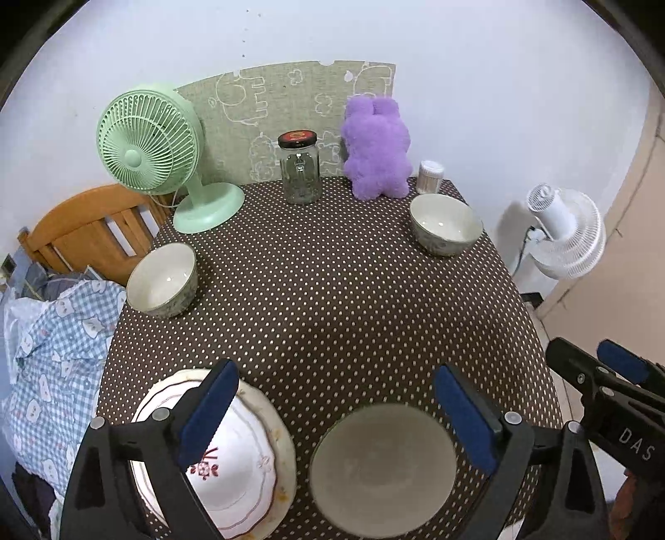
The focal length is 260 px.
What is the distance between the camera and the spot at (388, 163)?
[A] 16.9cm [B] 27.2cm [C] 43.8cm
C
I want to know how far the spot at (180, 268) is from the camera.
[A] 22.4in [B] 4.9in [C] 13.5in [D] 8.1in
C
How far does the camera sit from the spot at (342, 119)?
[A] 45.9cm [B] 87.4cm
A
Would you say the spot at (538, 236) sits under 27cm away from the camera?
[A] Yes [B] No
B
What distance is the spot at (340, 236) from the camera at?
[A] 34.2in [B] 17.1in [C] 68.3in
B
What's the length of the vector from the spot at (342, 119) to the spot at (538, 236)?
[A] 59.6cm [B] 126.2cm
A
